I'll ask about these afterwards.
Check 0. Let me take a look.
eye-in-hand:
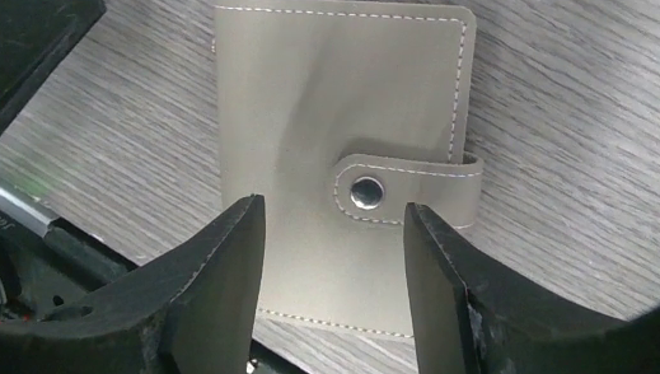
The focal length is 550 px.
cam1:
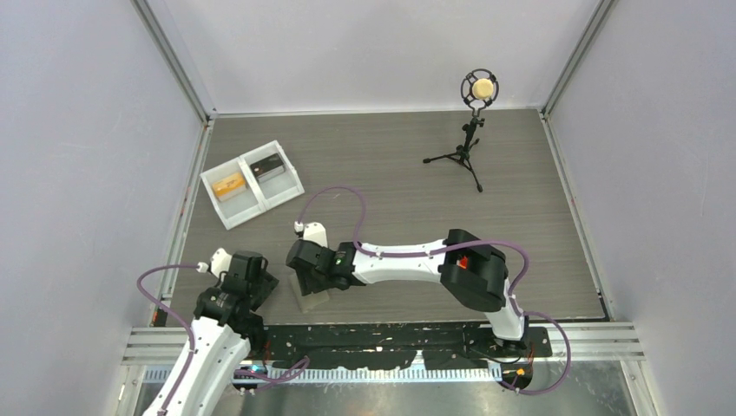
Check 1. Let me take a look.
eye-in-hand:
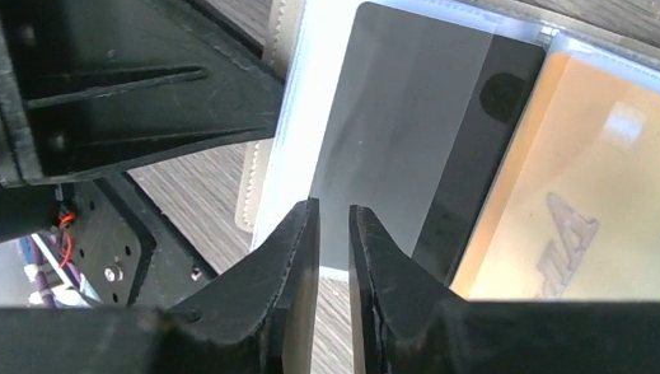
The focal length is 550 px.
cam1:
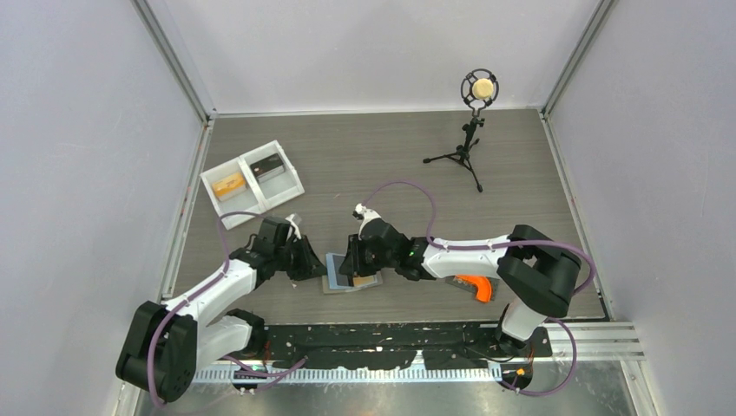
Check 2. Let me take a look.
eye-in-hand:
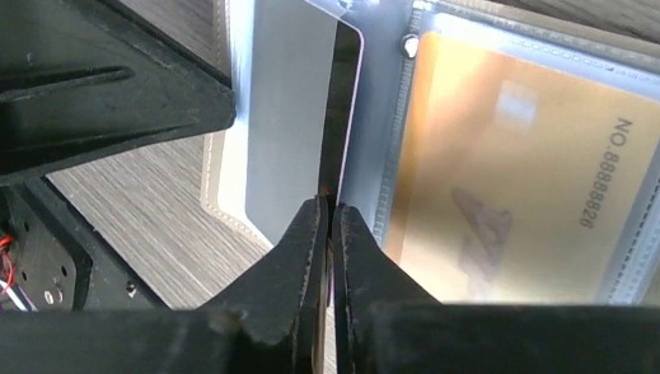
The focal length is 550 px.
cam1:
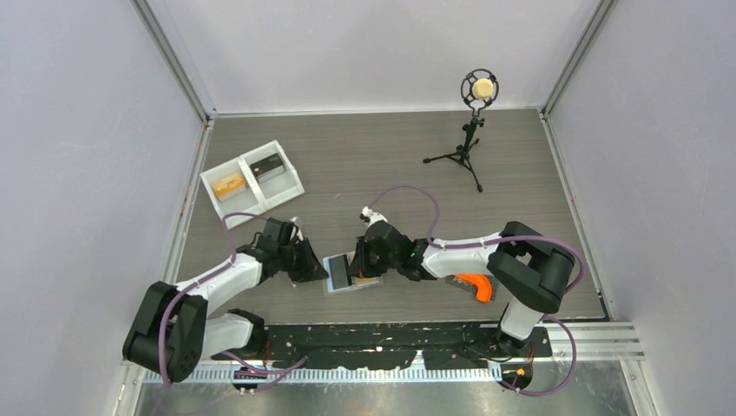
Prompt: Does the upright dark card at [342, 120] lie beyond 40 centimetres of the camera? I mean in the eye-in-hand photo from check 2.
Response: No.

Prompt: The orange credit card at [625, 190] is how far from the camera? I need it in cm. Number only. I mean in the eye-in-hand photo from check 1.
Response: 12.7

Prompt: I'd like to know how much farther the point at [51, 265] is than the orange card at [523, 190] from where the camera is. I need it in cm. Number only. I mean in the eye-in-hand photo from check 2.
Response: 17.7

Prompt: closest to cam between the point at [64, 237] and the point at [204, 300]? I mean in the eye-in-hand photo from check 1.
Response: point at [204, 300]

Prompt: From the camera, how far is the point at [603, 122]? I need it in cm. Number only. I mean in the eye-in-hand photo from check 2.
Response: 11.4

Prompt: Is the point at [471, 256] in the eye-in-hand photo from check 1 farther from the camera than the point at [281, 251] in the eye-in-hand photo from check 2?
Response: Yes.

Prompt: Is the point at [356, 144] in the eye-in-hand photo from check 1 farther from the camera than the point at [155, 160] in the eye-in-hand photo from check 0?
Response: No.

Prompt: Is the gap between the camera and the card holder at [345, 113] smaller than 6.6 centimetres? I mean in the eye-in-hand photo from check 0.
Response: No.

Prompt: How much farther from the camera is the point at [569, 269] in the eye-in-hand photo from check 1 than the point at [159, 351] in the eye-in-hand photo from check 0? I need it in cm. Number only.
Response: 7.2

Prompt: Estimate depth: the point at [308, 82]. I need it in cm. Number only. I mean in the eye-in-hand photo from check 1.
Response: 15.9

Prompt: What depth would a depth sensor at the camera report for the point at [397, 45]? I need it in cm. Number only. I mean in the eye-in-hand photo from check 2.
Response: 14.1

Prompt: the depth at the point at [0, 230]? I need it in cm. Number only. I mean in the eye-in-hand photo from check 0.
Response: 23.3

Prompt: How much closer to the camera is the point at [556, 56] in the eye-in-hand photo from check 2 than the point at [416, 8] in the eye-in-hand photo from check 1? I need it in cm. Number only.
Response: 3.0

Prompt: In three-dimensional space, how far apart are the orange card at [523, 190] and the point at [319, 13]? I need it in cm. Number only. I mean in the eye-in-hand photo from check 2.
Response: 7.0

